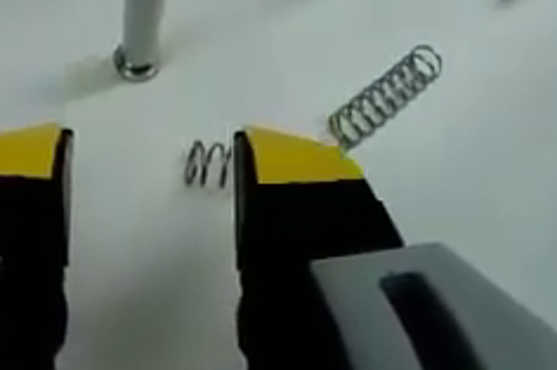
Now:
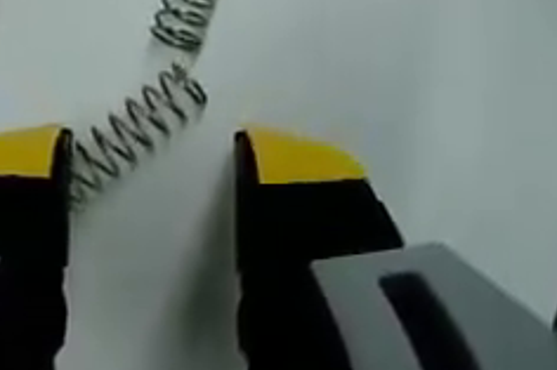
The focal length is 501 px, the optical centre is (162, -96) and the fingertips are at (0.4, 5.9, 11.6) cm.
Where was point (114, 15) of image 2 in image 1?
[308, 90]
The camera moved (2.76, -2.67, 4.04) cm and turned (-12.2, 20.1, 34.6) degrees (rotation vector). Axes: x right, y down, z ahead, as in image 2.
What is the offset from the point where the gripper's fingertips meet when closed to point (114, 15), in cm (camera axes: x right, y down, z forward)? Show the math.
In image 1: (308, 90)
Lens distortion: noticeable, but triangulation still works here
With the camera's turn undone = (308, 90) rotated by (12.2, -20.1, -34.6) degrees = (177, -81)
Shift in y = -81 - 15 = -96 px
Pixels from centre = -81 - (-96) = 15 px
Depth = (focal length * move down - pixels from centre * move ahead) / shift = (501 * (-2.67) - 15 * 4.04) / (-96) = (-1337.67 - 60.6) / (-96) = -1398.27 / (-96) = 14.6 cm
Right of the camera = (x - centre x) * depth / focal length = (114 - 162) * 14.6 / 501 = -1.4 cm
Down from the camera = (y - centre y) * depth / focal length = (15 - (-96)) * 14.6 / 501 = 3.2 cm
From the fingertips = (right, down, depth) - fingertips = (-1.4, 3.2, 14.6) - (0.4, 5.9, 11.6) = (-1.8, -2.7, 3.0) cm
Between the fingers? no
